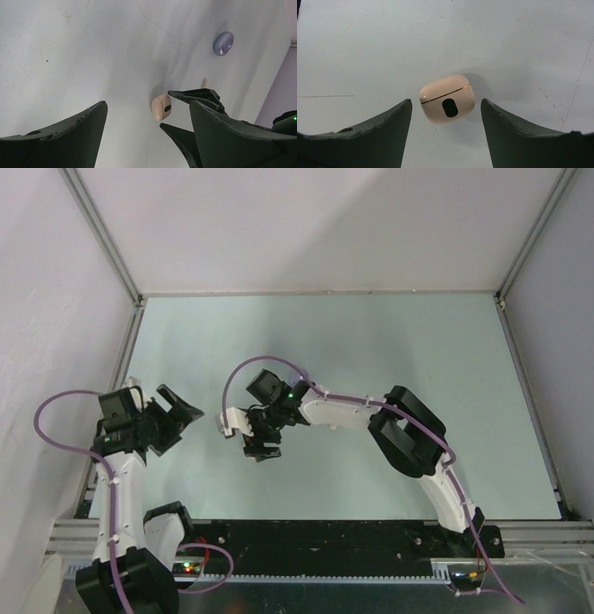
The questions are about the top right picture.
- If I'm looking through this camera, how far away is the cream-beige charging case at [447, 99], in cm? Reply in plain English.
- Along the camera's viewing axis, the cream-beige charging case at [447, 99] is 14.1 centimeters out.
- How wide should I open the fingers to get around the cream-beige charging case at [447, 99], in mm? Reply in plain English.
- The real-world width of the cream-beige charging case at [447, 99] is close to 51 millimeters.
